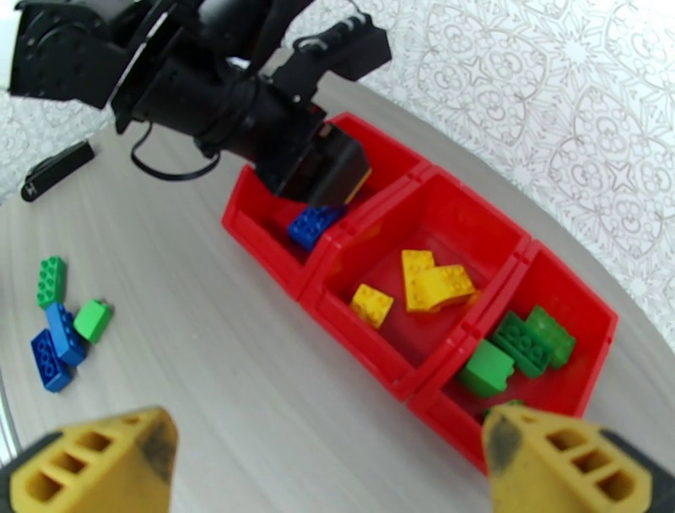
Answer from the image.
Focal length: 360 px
Operator: If we only count the gripper's forward direction, how far is the blue brick at (68, 346) from the fingertips?
[1] 31 millimetres
[2] 15 millimetres
[3] 64 millimetres
[4] 130 millimetres
Robot: 4
Operator: Report fingertip-to-long green studded plastic brick at (52, 267) range.
[1] 409 millimetres
[2] 251 millimetres
[3] 666 millimetres
Robot: 1
Operator: How far in front of the tool tip does the green lego at (486, 373) sit along the tool axis, ignoring sideways offset?
[1] 67 millimetres
[2] 129 millimetres
[3] 34 millimetres
Robot: 2
Operator: In 3D, how far are the fingertips from the blue lego at (315, 219)?
[1] 132 millimetres
[2] 601 millimetres
[3] 281 millimetres
[4] 62 millimetres
Robot: 3
Operator: What's the horizontal offset of the green lego at (486, 373) from the tool tip in this view?
[1] left 121 millimetres
[2] right 121 millimetres
Robot: 2
